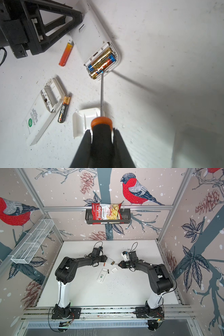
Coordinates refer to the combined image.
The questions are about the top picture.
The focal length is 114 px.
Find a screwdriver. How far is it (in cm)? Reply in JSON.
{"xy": [101, 122], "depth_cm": 8.6}
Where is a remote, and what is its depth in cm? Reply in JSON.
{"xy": [91, 31], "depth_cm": 16.9}
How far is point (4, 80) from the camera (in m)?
0.374
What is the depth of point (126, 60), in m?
0.150
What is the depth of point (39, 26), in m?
0.153
